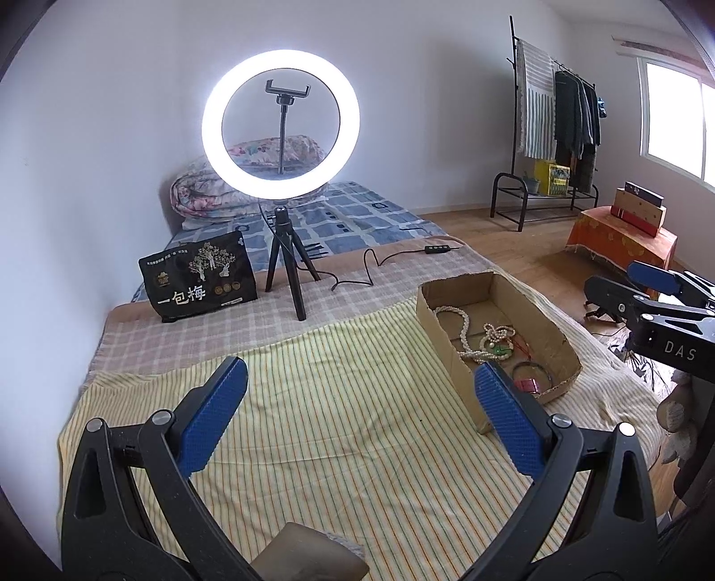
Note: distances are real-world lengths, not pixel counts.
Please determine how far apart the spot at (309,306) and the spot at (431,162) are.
1.681 m
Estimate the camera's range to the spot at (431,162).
1.792 m
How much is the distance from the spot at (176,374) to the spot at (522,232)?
2.020 m
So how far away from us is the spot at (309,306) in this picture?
0.514 m
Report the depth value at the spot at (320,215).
1.052 m
